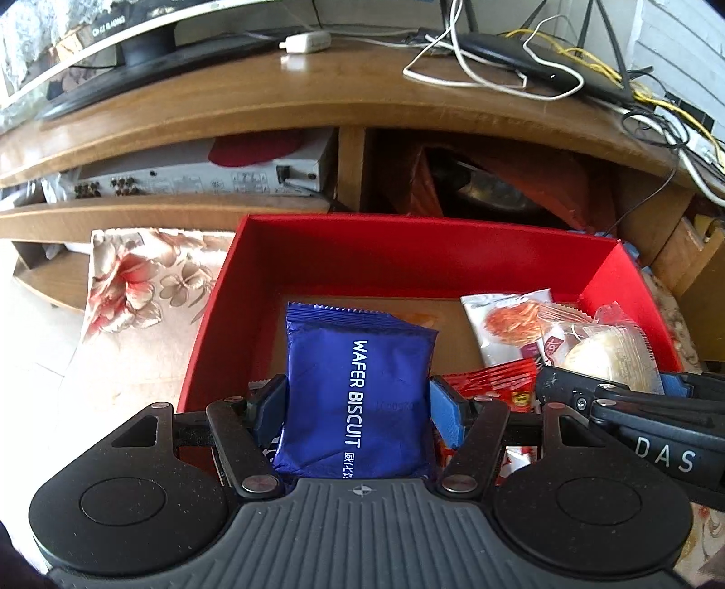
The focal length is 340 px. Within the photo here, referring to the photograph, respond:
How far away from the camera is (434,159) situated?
0.977 feet

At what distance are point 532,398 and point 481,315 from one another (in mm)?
70

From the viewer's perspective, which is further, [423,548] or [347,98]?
[347,98]

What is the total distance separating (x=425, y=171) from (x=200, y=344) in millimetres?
243

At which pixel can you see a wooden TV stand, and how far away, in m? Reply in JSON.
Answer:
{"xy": [317, 104], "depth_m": 0.187}

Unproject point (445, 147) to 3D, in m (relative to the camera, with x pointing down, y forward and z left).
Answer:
(-0.150, 0.293, -0.080)

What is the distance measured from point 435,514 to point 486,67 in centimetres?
39.9

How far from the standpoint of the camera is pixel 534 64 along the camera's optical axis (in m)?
0.256

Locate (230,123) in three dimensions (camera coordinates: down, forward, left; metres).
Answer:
(-0.120, 0.190, 0.087)

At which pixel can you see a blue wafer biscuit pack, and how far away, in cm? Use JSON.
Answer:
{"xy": [358, 390], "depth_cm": 13.9}

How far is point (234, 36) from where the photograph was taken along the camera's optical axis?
1.261ft

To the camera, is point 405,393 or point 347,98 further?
point 347,98

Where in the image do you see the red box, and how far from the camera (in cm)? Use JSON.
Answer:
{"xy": [408, 254], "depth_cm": 22.1}

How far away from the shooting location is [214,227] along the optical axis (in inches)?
10.04

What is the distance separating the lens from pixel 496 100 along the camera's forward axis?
0.207 m

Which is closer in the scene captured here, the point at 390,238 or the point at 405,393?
the point at 405,393

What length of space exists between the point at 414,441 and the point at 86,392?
0.234m

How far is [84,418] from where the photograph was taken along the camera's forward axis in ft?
0.568

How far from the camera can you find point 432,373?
212 millimetres

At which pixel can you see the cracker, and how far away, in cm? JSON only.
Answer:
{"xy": [607, 358], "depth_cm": 12.0}

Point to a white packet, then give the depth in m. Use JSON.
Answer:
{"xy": [503, 326], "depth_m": 0.211}

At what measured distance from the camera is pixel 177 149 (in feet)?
0.910
